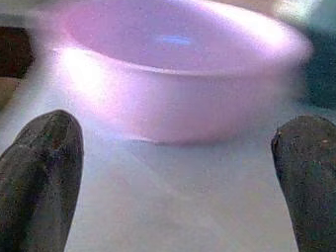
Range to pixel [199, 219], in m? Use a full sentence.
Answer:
Seen from the camera, pixel [199, 219] lies at a depth of 0.197 meters.
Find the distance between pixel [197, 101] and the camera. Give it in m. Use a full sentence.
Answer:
From the lens, pixel [197, 101] is about 0.192 meters away.
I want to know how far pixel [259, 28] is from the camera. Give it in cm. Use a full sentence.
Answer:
From where the picture was taken, pixel [259, 28] is about 27.9 centimeters away.
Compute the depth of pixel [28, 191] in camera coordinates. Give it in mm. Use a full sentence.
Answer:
Pixel [28, 191] has a depth from the camera of 66 millimeters.
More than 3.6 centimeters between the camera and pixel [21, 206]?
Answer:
yep
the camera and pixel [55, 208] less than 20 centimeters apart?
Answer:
yep
